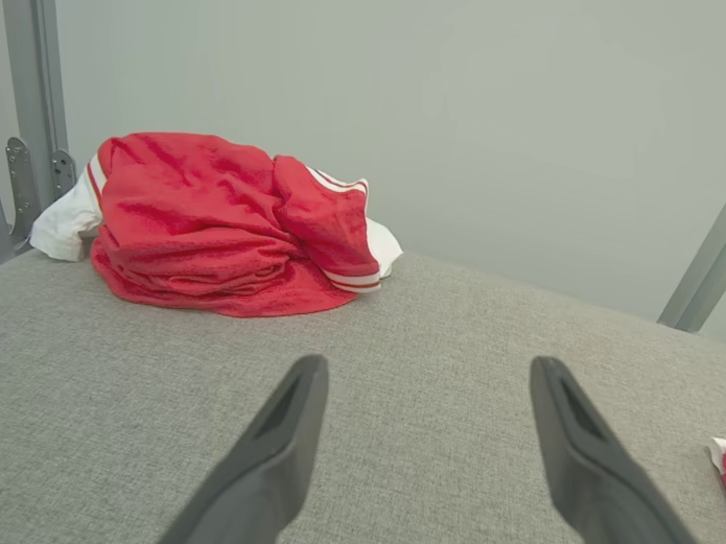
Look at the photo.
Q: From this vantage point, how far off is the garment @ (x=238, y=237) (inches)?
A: roughly 12.0 inches
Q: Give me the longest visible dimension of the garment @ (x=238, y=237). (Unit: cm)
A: roughly 24.3 centimeters
